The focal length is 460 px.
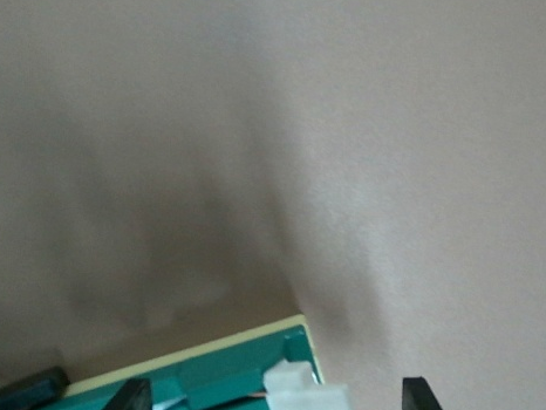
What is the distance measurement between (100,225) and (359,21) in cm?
14.2

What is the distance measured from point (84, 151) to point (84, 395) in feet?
0.328

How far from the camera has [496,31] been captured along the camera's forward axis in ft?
0.654

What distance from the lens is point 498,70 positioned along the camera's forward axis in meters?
0.200

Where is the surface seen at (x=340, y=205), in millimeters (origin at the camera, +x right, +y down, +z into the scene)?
(30, 0, 200)

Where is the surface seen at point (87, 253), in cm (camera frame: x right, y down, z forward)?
(-7.9, 2.1, 19.9)

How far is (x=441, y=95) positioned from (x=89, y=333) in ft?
0.613

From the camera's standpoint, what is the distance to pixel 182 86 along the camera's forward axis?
19.9cm

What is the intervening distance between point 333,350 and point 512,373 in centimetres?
8.7

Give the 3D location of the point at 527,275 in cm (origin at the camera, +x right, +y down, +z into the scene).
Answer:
(11.9, 3.3, 20.1)

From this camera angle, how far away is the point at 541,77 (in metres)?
0.200

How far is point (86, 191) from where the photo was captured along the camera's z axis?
0.653 feet

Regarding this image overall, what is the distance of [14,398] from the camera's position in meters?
0.177

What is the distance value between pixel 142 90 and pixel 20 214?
0.242 feet

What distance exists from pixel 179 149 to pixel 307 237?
0.219ft

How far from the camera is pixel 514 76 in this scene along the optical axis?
20.0 cm

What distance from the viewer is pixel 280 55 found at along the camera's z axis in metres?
0.199

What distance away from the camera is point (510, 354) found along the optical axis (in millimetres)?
202
